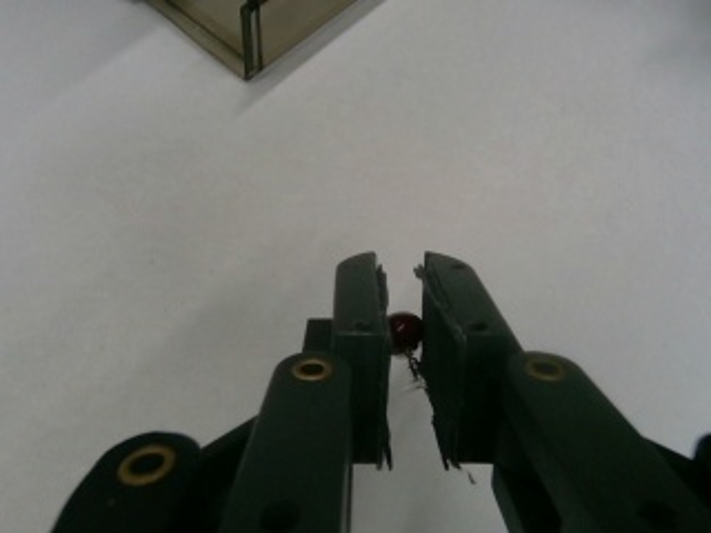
Q: distance between point x=227, y=423 and point x=587, y=238, in centimetres?
Answer:
12.7 cm
Distance between point x=661, y=209 and point x=101, y=336 please
[centimetres]
Answer:
18.5 cm
Compare the depth of point x=587, y=238 and point x=227, y=423. Which is farther?
Answer:
Point x=587, y=238
How far into the scene is point x=661, y=209, counting from the camera, in centimetres?
Answer:
17.0 cm
Tell me how far into the scene point x=101, y=336 sits, measured from the camera. [centimetres]
Answer:
13.0 cm
